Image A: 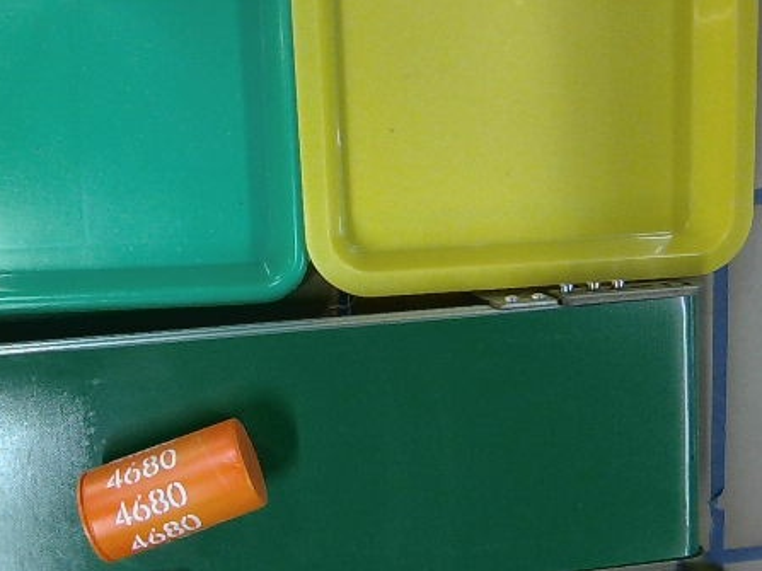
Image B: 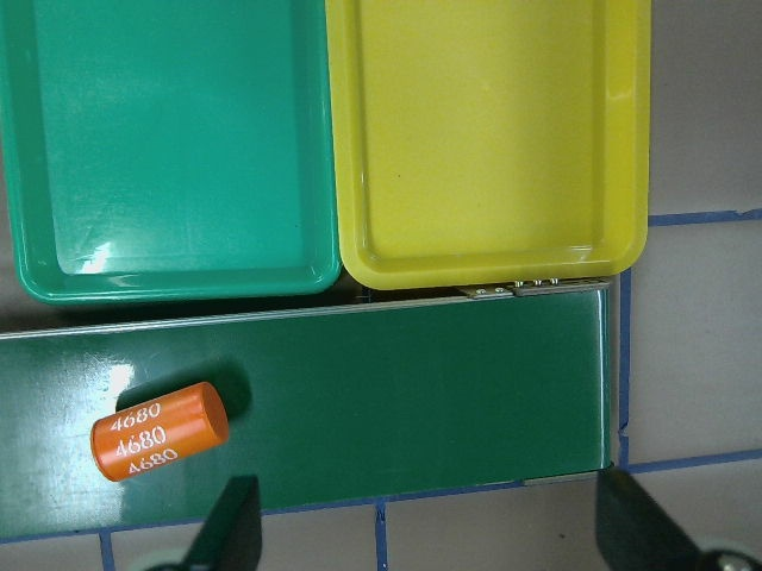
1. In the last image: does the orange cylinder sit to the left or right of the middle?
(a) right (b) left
b
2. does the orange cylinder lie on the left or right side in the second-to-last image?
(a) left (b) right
a
